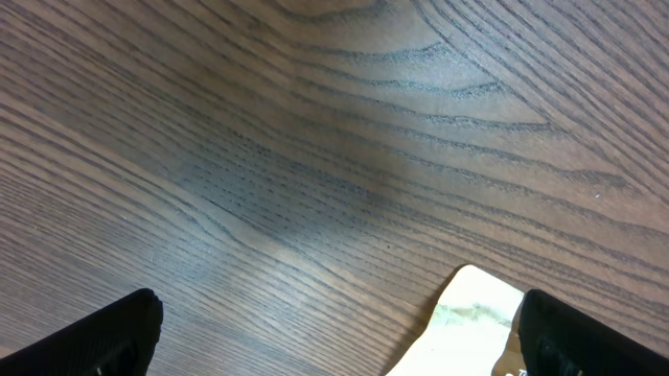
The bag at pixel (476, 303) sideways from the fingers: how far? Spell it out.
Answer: Right: eight centimetres.
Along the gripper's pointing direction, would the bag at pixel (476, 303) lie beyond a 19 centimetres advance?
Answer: No.
